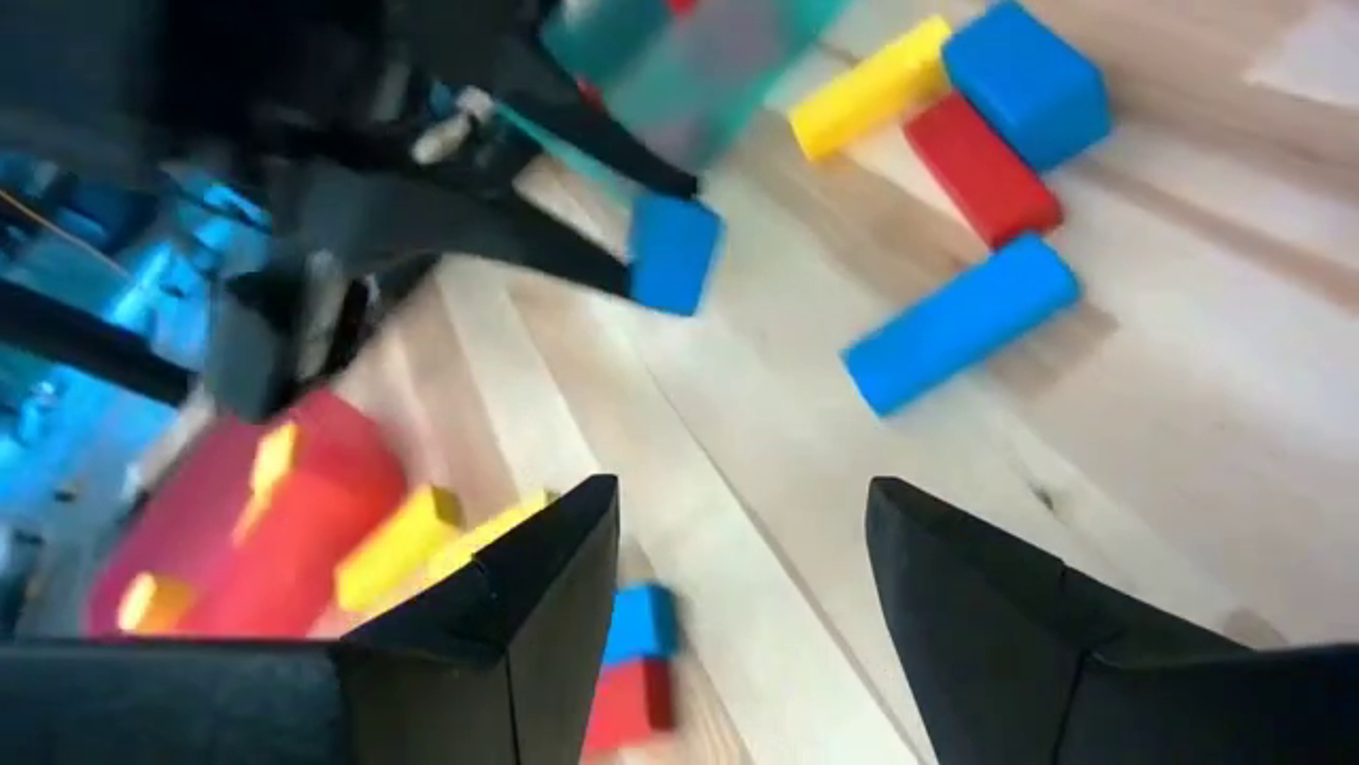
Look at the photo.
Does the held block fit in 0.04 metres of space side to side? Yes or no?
yes
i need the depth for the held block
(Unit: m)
approximately 0.157 metres
